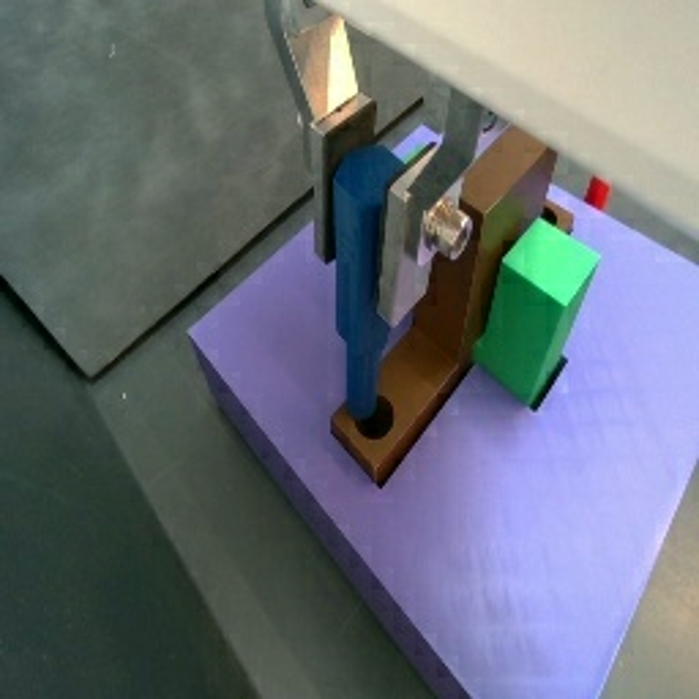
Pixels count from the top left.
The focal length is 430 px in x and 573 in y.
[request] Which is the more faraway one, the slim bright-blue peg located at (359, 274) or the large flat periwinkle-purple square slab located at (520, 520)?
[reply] the large flat periwinkle-purple square slab
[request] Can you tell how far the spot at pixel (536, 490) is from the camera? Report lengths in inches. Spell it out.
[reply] seven inches
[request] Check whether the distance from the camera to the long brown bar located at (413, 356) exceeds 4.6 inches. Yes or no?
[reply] yes
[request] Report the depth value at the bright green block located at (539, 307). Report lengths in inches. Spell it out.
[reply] seven inches
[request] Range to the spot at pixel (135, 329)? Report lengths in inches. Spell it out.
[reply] twelve inches
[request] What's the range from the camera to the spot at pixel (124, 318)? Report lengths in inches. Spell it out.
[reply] twelve inches
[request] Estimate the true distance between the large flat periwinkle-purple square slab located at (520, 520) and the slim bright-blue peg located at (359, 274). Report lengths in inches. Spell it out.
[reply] four inches
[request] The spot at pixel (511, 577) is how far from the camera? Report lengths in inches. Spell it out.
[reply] seven inches
